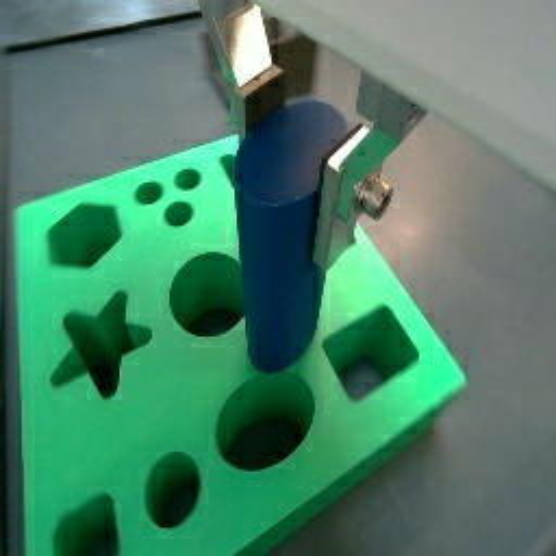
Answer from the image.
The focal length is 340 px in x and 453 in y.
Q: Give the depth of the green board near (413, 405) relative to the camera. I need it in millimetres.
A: 194 millimetres.
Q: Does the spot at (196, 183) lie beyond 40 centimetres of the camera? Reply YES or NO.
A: NO.
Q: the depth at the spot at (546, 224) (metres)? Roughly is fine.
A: 0.35 metres.
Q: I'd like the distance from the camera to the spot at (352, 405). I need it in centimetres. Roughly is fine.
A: 19 centimetres.
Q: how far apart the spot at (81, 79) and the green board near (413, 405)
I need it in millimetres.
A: 496 millimetres.
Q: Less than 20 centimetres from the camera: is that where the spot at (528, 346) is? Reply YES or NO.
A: NO.
